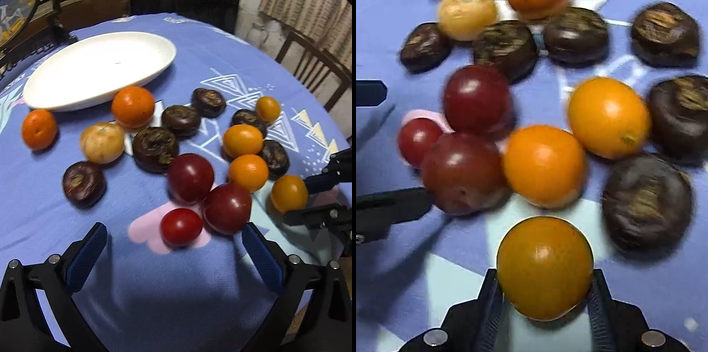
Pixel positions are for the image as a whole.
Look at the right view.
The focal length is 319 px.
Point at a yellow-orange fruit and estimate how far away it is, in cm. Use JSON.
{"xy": [545, 266], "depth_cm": 10.2}
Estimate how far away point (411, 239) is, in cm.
16.1
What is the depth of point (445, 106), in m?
0.150
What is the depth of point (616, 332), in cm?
8.1
